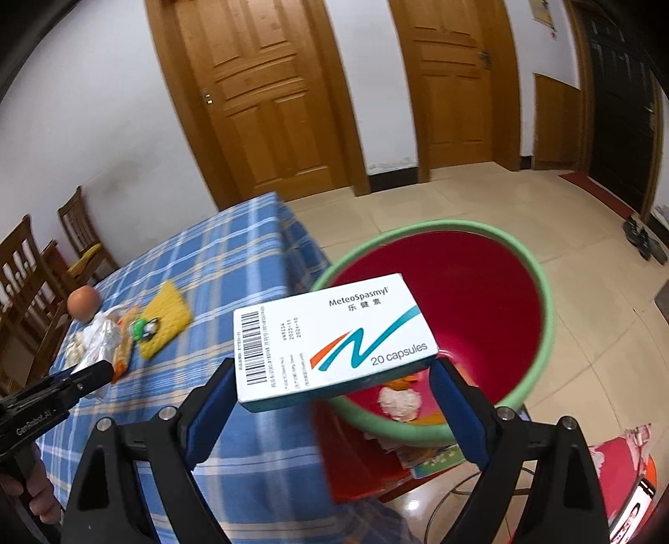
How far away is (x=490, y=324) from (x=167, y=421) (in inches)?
14.05

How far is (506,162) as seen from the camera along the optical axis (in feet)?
5.13

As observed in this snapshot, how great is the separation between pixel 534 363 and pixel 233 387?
20.0cm

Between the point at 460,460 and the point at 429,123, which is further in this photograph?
the point at 429,123

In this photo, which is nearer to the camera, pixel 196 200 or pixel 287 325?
pixel 287 325

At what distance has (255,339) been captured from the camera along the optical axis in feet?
0.36

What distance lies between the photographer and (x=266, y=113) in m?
1.30

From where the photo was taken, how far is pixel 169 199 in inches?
52.64

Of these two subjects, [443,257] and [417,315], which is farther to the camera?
[443,257]

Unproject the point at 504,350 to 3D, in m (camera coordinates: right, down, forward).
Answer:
(0.216, 0.076, 0.270)

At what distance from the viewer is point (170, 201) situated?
53.24 inches

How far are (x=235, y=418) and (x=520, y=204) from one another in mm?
1713

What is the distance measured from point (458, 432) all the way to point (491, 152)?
93.42 inches

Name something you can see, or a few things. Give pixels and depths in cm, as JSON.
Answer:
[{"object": "white medicine box", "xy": [334, 339], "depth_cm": 10.8}]

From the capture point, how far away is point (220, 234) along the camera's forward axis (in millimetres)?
362

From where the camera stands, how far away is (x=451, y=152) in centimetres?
164.0

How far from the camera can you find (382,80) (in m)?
1.08

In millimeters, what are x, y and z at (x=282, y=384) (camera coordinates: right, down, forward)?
(-21, 37, 97)
